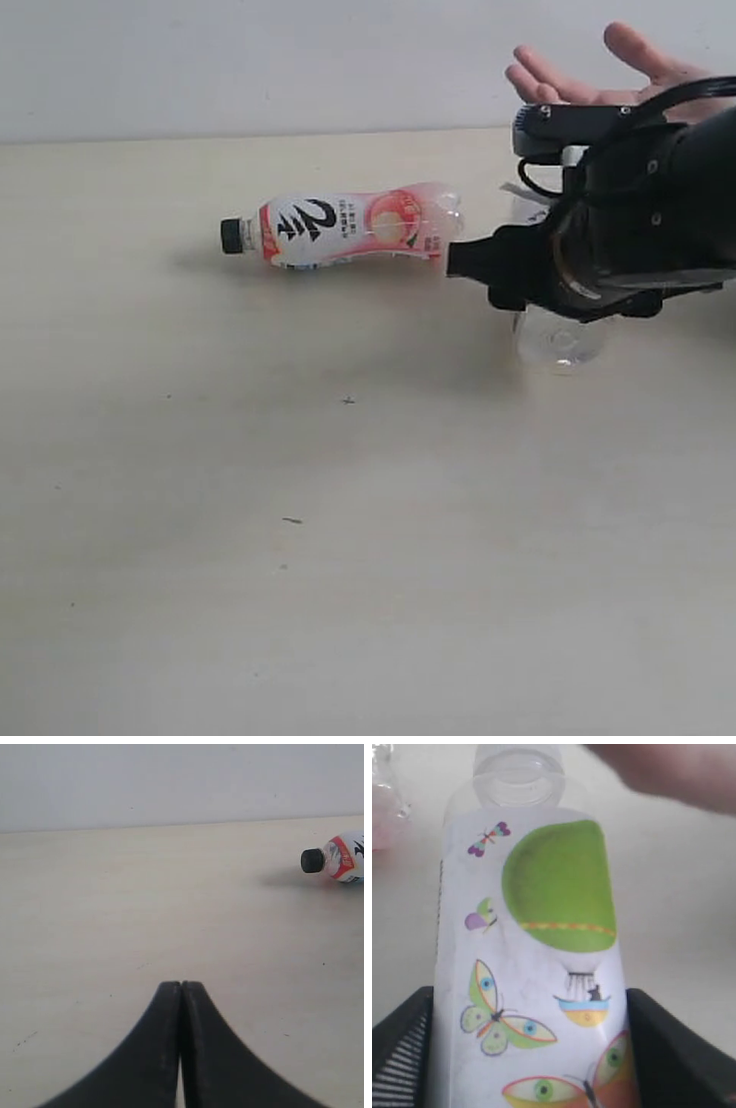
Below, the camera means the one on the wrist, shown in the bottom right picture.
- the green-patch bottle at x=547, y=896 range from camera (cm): 9.8
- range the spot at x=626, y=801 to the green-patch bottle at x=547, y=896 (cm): 16.1
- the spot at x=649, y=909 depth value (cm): 21.5
